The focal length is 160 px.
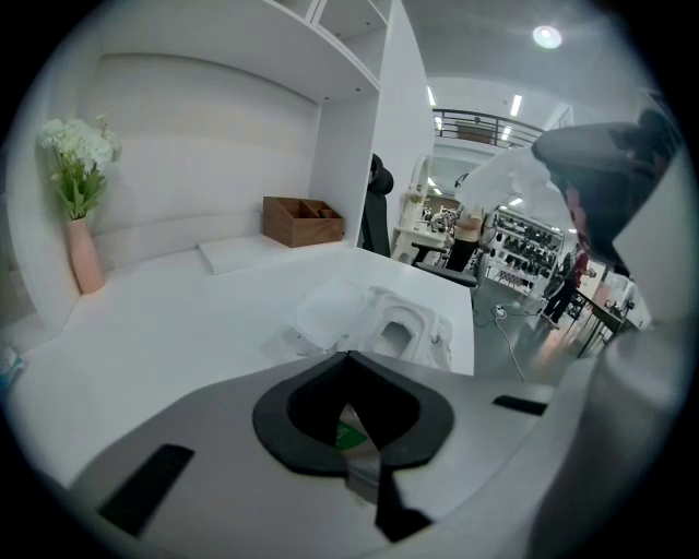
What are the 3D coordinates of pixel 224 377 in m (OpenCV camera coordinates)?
(-0.105, 0.088, 0.108)

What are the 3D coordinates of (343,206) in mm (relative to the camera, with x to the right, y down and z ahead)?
(-13, -221, 516)

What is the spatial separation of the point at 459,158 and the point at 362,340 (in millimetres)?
4371

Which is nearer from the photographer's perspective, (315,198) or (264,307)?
(264,307)

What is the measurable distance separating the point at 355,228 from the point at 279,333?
418 mm

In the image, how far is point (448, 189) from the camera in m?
3.496

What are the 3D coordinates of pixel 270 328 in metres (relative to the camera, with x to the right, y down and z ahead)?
(-0.088, 0.061, 0.173)

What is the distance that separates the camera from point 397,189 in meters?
1.226

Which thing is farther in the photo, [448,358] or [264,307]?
[264,307]

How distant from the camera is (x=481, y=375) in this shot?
0.960 meters

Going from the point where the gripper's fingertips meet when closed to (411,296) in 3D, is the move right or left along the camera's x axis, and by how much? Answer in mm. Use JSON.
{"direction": "right", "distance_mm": 109}

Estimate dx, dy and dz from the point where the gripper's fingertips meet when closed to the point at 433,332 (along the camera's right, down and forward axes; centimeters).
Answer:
(7.4, 0.3, 3.4)

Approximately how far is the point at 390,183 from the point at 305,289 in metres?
0.878

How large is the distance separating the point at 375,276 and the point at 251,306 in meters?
0.241

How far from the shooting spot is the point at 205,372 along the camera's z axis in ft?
0.344

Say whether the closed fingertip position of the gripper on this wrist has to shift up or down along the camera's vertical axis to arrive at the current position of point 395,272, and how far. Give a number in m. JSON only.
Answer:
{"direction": "up", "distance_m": 0.058}

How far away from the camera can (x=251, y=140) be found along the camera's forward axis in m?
0.344

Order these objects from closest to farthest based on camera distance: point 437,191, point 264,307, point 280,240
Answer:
point 264,307 → point 280,240 → point 437,191

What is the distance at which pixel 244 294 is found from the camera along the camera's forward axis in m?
0.217

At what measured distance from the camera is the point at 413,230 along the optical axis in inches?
55.02

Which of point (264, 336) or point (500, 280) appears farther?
point (500, 280)

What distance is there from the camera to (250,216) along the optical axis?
438 millimetres

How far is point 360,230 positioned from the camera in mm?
773

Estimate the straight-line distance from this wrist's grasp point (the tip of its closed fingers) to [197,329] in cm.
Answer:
18.0

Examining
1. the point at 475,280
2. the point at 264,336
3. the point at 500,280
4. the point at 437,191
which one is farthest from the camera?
the point at 437,191

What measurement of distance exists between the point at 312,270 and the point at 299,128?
50.3cm

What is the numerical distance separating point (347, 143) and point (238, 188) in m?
0.356
